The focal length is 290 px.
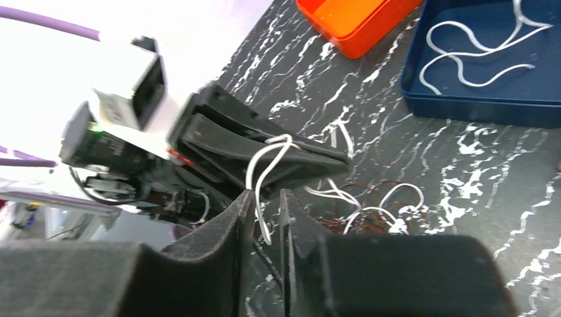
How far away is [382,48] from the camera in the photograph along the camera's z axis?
486 mm

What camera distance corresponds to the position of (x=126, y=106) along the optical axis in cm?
17.6

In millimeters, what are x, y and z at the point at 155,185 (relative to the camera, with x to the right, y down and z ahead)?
(-133, 26, 303)

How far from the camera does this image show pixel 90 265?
34mm

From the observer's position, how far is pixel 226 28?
0.72 m

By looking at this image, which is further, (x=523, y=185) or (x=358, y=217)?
(x=358, y=217)

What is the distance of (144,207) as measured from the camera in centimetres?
45.9

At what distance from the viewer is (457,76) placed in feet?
1.31

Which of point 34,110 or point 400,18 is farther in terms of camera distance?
point 34,110

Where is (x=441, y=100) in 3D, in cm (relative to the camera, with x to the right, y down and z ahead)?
(19.8, -7.6, 35.1)

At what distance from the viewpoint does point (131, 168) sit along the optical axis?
25.6 cm

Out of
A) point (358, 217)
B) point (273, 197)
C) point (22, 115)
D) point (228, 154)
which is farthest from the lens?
point (22, 115)

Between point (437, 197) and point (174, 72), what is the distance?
0.65 metres

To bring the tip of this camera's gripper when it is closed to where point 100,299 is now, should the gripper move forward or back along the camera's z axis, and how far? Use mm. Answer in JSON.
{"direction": "back", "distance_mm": 114}

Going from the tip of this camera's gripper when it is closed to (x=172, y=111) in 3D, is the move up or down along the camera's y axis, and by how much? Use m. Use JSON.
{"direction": "up", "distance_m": 0.054}

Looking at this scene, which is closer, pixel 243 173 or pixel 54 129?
pixel 243 173

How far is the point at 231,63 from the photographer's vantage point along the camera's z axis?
725 mm

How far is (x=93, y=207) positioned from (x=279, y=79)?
1.956 ft

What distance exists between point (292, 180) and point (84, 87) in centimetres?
61.7

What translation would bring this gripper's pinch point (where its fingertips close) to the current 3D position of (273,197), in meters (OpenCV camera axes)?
(0.001, 0.015, 0.109)

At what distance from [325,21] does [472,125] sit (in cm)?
35.5

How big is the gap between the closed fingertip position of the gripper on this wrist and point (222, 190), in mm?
98

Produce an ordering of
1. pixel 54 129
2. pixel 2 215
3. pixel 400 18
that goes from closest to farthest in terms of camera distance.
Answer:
1. pixel 400 18
2. pixel 54 129
3. pixel 2 215

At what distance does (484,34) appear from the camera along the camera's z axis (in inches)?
15.62

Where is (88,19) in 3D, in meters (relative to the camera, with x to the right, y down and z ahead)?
(-0.384, -0.284, 0.565)

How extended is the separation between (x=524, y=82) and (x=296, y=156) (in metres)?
0.33

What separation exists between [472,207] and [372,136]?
164mm
